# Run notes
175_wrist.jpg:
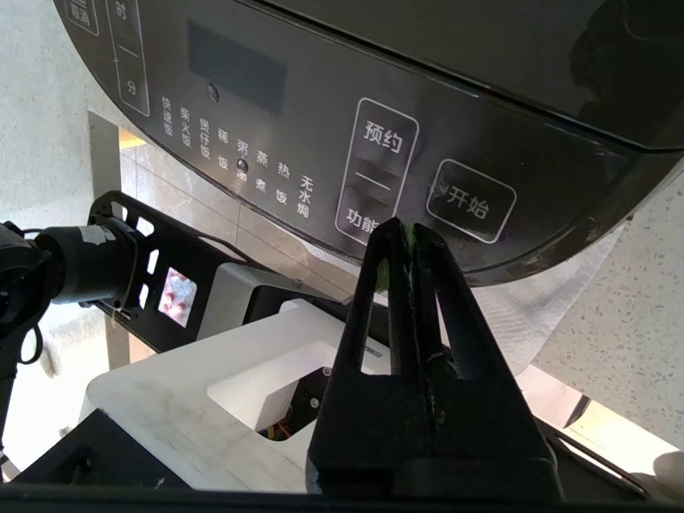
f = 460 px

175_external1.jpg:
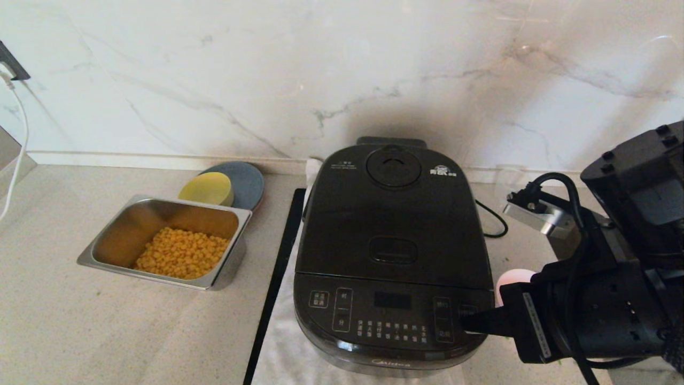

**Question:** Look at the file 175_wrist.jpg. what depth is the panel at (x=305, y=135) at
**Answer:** about 6 in

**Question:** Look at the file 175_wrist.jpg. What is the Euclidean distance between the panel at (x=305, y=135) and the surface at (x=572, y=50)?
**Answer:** about 3 in

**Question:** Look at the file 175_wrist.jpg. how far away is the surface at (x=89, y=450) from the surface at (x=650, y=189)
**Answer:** about 10 in

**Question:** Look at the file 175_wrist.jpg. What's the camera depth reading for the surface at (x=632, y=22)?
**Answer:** about 3 in

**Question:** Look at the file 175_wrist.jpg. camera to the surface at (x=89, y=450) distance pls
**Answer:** about 9 in

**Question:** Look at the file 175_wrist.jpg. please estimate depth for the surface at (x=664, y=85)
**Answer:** about 3 in

